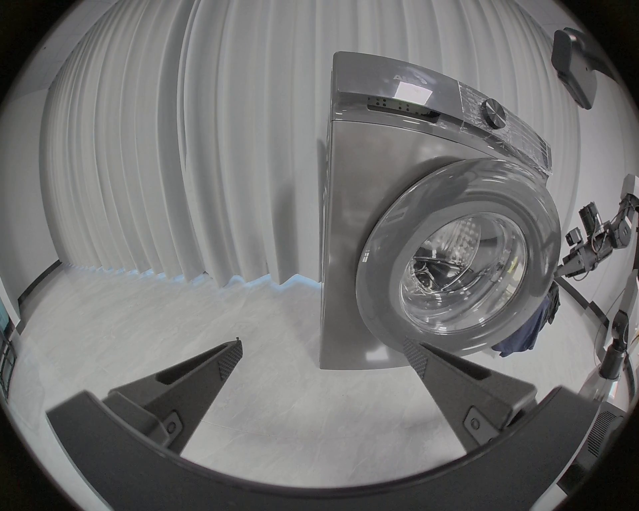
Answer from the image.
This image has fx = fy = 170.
> please estimate depth for the point at x=313, y=205
Reply in plain English.
31.0 in from the camera.
> please estimate depth for the washing machine at x=362, y=199
Reply in plain English.
10.8 in from the camera.
> please estimate depth for the point at x=390, y=197
Reply in plain English.
10.7 in from the camera.
> please estimate depth for the point at x=290, y=96
Reply in plain English.
22.7 in from the camera.
> please estimate depth for the point at x=337, y=302
Reply in plain English.
15.1 in from the camera.
> please estimate depth for the point at x=279, y=364
Reply in plain English.
22.9 in from the camera.
> What's the distance to the point at x=220, y=163 from the camera position? Reply in plain English.
I'd estimate 28.0 in.
> How far does the camera sit from the point at x=396, y=297? Reply in plain English.
About 14.0 in from the camera.
